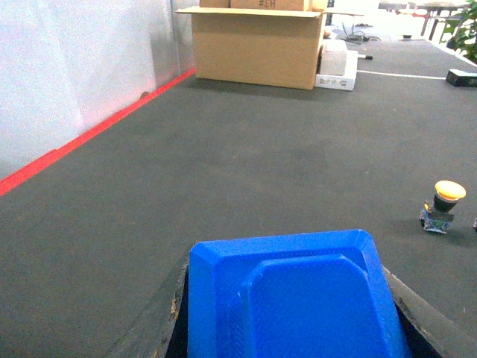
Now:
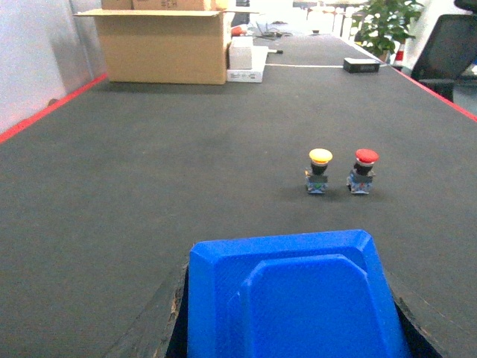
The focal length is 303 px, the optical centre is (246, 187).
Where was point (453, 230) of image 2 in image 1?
out of view
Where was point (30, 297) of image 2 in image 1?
[128, 306]
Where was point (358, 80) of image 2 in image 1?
[468, 96]
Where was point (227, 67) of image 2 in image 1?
[317, 72]
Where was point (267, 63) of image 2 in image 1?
[358, 70]
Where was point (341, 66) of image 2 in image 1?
[443, 78]
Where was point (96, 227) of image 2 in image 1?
[190, 235]
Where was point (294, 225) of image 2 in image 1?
[412, 269]
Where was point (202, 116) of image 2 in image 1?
[292, 123]
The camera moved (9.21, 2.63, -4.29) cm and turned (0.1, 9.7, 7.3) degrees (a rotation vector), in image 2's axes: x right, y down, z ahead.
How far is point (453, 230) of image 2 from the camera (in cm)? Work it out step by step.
Match in image 1: out of view, so can't triangulate
Depth by eye ≈ 49.1 cm
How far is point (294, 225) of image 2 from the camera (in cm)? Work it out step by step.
Match in image 1: (412, 269)
Lens distortion: small
With the camera's turn undone = (412, 269) rotated by (-0.1, -9.7, -7.3) degrees = (359, 246)
Parallax in x = 359 - 294 = 65 px
Pixels from centre = 359 - 246 = 113 px
Depth = (focal length · move right - pixels from centre · move ahead) / parallax = (303 · 9.21 - 113 · (-4.29)) / 65 = (2790.63 - (-484.77)) / 65 = 3275.4 / 65 = 50.4 cm
